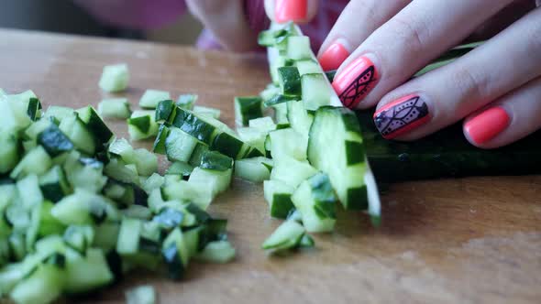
The length of the cucumber slice at 340,154 is about 29 mm.
From the image, the width of the cucumber slice at 340,154 is estimated at 15 mm.
The camera depth at the cucumber slice at 340,154 is 225 mm.
